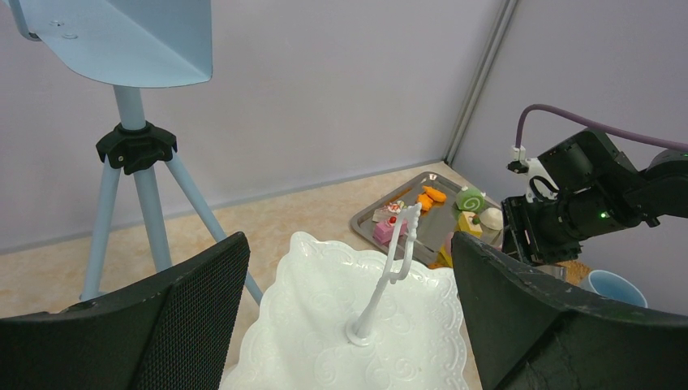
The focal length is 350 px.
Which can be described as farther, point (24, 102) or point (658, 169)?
point (24, 102)

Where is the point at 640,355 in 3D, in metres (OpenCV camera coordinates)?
(0.045, 0.025, 0.053)

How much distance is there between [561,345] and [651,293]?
33.96 inches

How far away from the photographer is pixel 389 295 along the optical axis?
10.95 inches

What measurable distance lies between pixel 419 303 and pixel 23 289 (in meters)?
0.564

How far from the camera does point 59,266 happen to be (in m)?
0.530

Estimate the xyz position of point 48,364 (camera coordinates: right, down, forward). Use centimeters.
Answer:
(-4.7, 2.7, 5.5)

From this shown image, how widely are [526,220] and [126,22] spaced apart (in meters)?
0.488

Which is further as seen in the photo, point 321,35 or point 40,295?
point 321,35

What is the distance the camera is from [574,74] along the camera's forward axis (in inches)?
28.84

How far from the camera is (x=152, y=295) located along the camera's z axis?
8.2 cm

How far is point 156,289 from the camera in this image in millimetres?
86

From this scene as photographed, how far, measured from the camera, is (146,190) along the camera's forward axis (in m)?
0.342

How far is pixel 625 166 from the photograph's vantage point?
1.225 feet

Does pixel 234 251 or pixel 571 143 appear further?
pixel 571 143

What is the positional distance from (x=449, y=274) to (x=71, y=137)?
0.565 meters

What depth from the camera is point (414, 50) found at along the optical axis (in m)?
0.761

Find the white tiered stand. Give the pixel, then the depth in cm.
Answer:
(324,325), 24.8 cm
